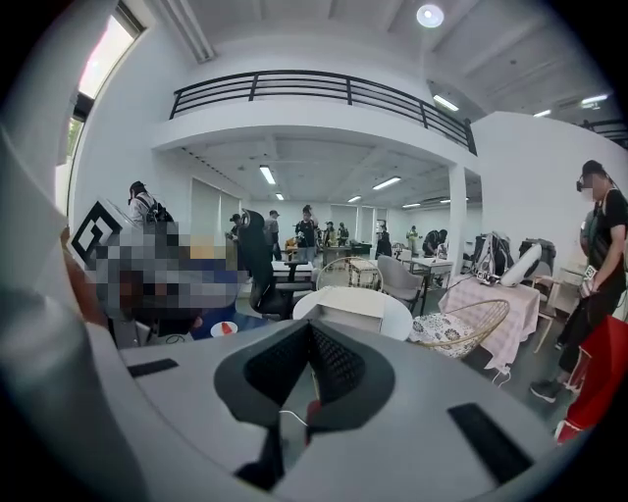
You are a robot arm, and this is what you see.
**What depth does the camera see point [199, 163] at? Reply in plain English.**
Measured from the camera, point [199, 163] is 9 ft away.

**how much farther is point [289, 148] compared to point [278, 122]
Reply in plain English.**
Compared with point [278, 122], point [289, 148] is farther from the lens by 4 ft.

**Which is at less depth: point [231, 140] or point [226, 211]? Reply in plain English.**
Of point [231, 140] and point [226, 211], the one in front from the camera's view is point [231, 140].

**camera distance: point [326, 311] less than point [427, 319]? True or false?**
True

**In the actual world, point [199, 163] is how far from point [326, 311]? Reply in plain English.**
A string stretched from point [199, 163] to point [326, 311] would measure 14 ft.

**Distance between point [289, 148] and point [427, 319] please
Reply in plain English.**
Measured point to point, point [289, 148] and point [427, 319] are 11 ft apart.

